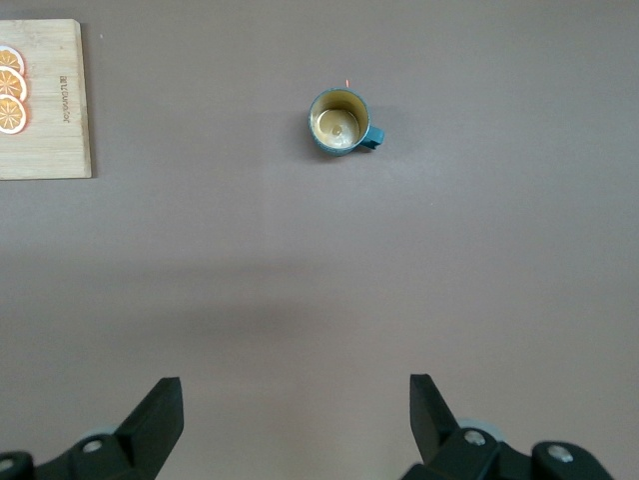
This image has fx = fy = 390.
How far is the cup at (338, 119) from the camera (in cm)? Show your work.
Real size ≈ 9.4 cm
Edge pixels: (322, 93), (355, 146)
Size in the image = sqrt((355 - 322)^2 + (146 - 93)^2) = 62 px
Distance from the camera = focal length * real size / size in the image = 390 * 9.4 / 62 = 59.1 cm
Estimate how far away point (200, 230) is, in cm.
62.8
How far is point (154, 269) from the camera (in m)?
0.635
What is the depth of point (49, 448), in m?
0.665
